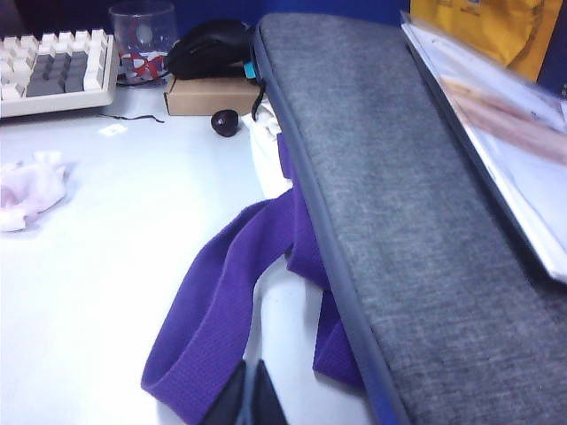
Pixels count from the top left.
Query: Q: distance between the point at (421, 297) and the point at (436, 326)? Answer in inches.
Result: 0.5 in
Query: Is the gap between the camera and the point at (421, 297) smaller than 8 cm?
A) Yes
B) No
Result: B
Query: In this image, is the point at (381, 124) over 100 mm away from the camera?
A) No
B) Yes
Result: B
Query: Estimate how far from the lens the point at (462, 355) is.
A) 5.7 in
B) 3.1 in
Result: A
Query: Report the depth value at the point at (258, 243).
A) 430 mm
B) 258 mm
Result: B
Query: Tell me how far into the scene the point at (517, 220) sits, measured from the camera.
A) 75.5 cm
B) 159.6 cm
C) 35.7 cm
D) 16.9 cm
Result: D
